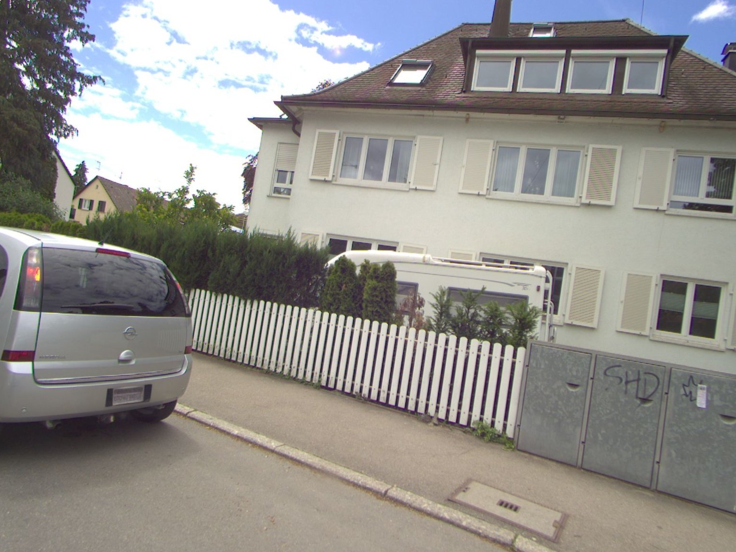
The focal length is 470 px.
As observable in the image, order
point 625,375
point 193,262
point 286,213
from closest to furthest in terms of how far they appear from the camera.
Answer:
point 625,375, point 193,262, point 286,213

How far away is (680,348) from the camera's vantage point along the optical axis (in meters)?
10.7

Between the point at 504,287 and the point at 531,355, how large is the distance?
3.60 m

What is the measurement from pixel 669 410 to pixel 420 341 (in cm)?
281

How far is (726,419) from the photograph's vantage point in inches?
169

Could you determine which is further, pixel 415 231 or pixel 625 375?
pixel 415 231

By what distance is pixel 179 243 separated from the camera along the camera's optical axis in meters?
8.58

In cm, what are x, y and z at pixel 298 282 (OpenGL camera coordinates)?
(-113, -11, -768)

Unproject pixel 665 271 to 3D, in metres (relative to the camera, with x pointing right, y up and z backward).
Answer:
(6.98, 0.11, -11.01)

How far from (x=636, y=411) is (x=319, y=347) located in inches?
168

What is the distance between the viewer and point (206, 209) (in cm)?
1154

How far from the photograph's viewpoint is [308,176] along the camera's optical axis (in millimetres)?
13983

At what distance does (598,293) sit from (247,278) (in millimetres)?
8332

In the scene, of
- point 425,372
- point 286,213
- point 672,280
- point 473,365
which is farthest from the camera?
point 286,213

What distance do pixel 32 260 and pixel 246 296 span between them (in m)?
4.24

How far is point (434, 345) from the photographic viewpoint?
5942mm

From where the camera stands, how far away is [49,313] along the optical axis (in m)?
3.25

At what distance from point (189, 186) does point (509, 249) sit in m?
8.14

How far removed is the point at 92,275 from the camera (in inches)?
198

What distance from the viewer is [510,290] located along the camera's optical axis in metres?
8.68

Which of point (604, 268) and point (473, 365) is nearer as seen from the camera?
point (473, 365)

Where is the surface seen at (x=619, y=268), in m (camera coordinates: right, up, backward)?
(6.05, 0.16, -11.29)

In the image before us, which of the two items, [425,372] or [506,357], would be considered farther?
[425,372]
